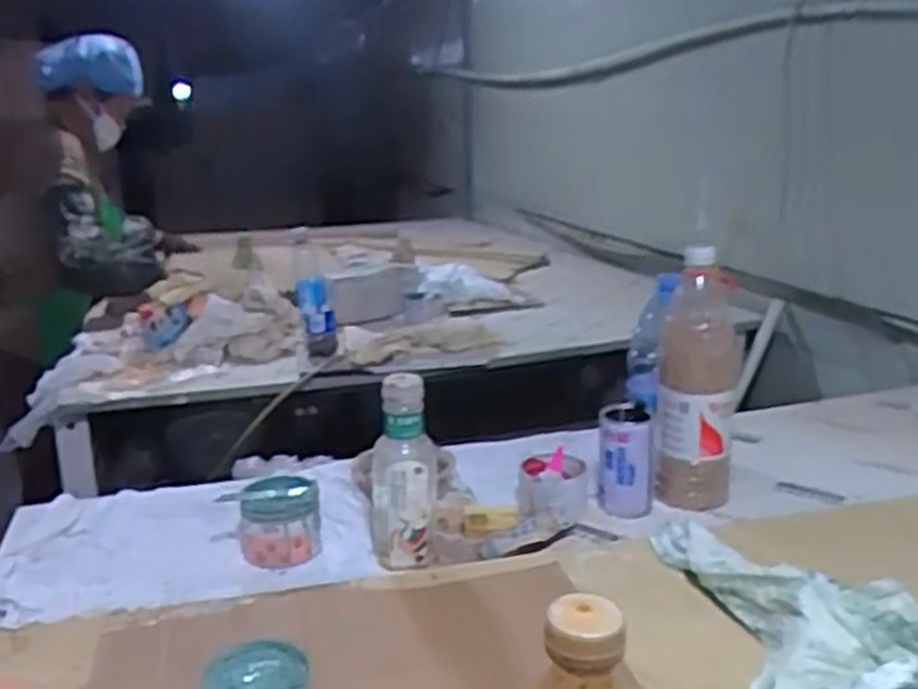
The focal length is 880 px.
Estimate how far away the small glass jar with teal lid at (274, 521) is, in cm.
93.8
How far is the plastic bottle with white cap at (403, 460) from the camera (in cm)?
90.6
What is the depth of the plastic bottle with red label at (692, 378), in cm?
102.0
